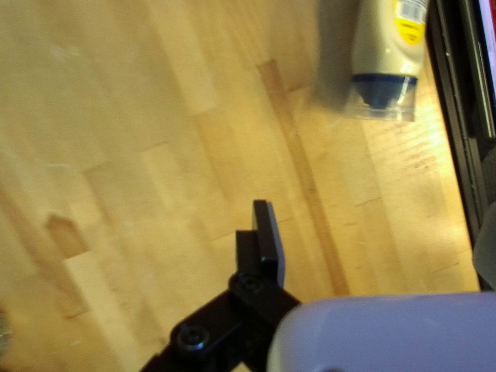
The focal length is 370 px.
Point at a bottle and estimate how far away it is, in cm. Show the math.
Location: (389, 47)
Edge pixels: (353, 48), (423, 58)
Span in the image = √((423 − 353)² + (58 − 48)²) = 71 px
Real span ≈ 5.3 cm
Depth = focal length × real span ÷ span in the image = 370 × 5.3 ÷ 71 = 27.6 cm
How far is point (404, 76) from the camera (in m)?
0.29
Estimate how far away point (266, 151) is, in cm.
34.5
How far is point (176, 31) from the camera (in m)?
0.32
